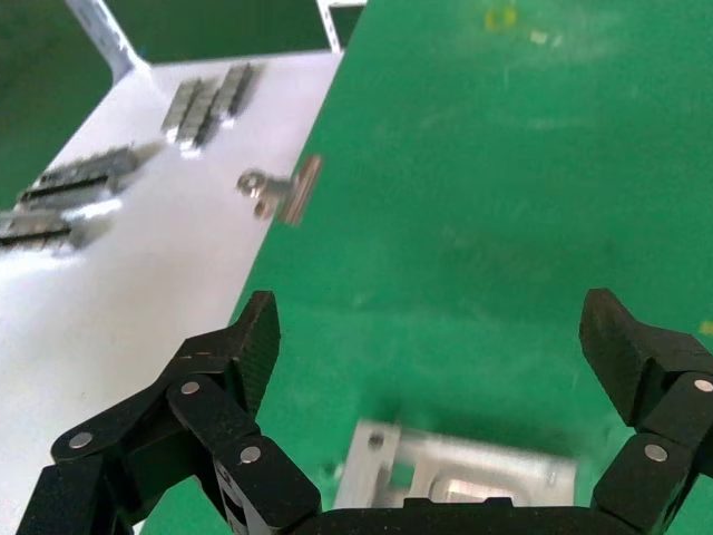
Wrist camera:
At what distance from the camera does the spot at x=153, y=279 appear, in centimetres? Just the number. 52.4
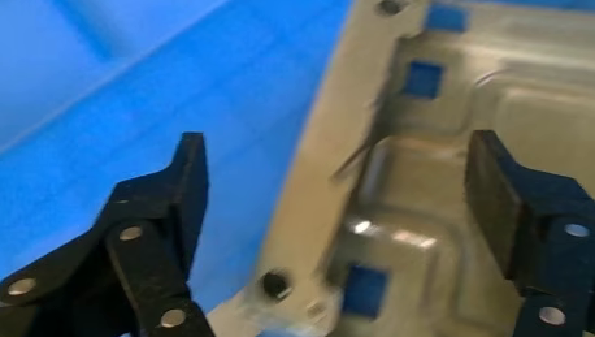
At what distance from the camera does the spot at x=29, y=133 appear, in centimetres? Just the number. 33.3
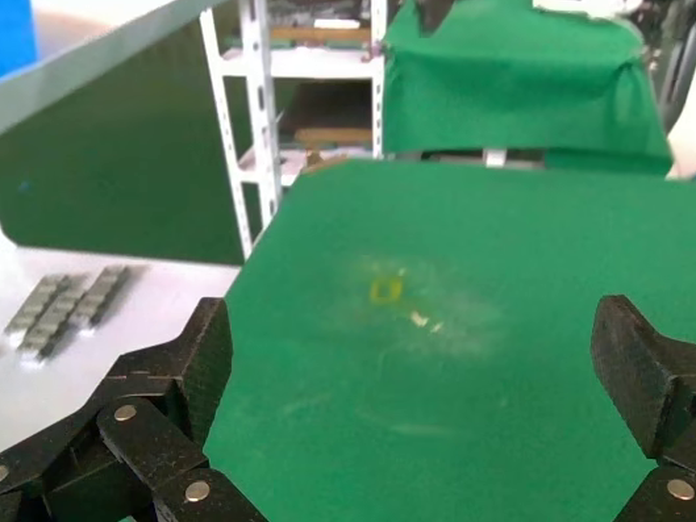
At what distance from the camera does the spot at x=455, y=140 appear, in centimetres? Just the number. 139.4
